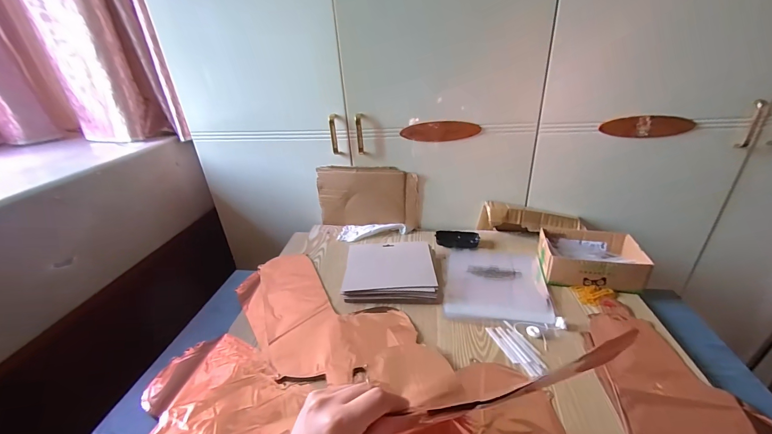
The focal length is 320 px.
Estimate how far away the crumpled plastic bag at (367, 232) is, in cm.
88.5
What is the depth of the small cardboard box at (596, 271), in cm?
70.0
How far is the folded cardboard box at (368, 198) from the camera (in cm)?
89.3
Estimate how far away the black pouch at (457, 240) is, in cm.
83.1
